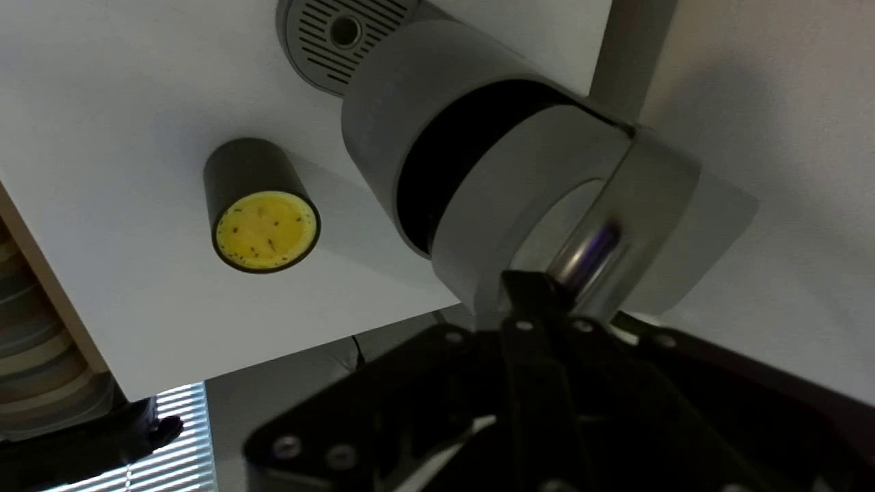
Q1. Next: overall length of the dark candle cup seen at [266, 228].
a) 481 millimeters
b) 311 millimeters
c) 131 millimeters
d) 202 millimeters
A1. c) 131 millimeters

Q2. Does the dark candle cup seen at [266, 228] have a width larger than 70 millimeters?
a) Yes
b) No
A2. a) Yes

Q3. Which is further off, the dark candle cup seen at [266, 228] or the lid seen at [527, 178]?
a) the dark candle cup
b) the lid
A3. a) the dark candle cup

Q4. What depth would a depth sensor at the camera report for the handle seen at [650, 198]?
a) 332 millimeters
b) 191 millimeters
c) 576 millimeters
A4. b) 191 millimeters

